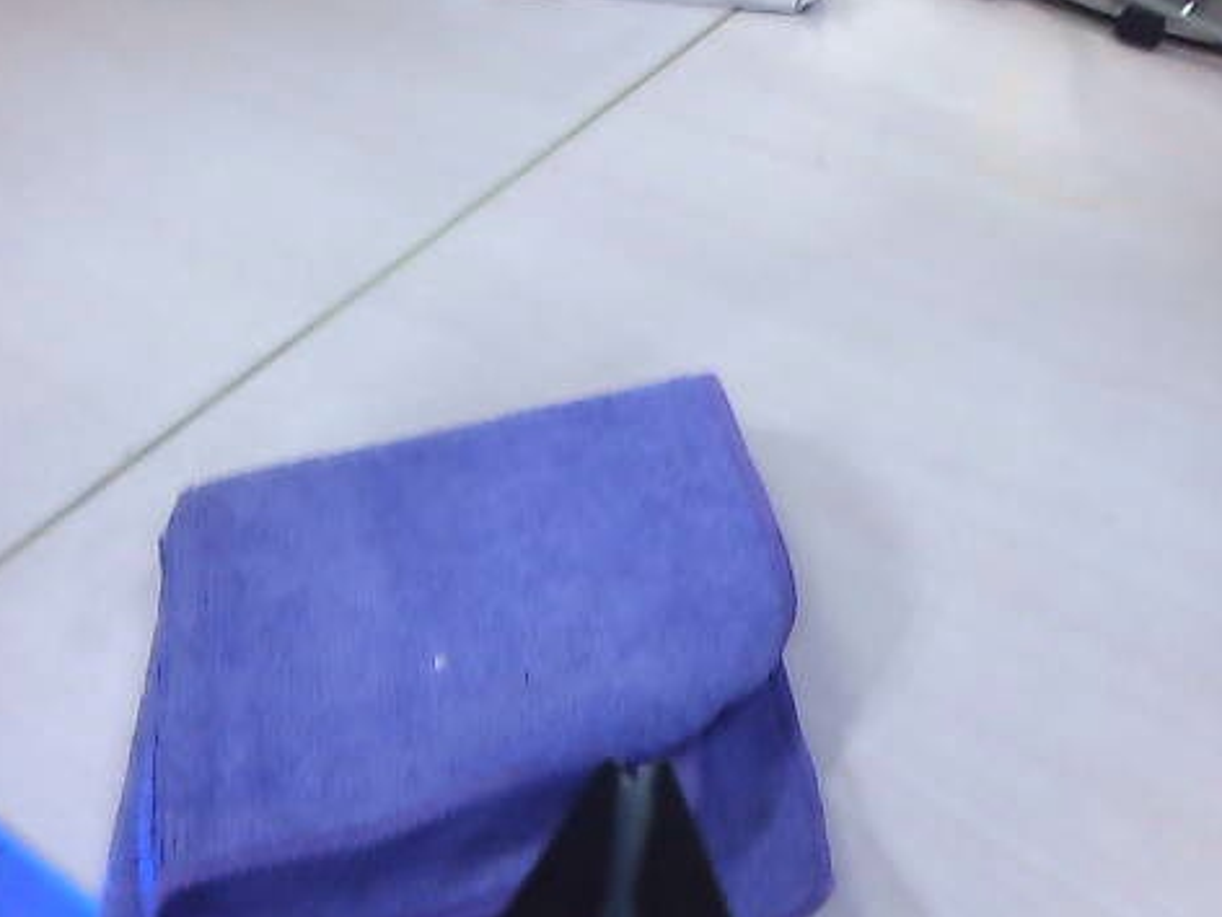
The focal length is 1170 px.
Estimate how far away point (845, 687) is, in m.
0.32
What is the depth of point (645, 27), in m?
0.59
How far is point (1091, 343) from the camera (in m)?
0.43
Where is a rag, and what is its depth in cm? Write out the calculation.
Position in the image: (469, 633)
Edge pixels: (151, 659), (783, 659)
Span in the image = 783 - 151 = 632 px
Real span ≈ 15.5 cm
Depth = focal length · real span / span in the image = 1170 · 15.5 / 632 = 28.7 cm
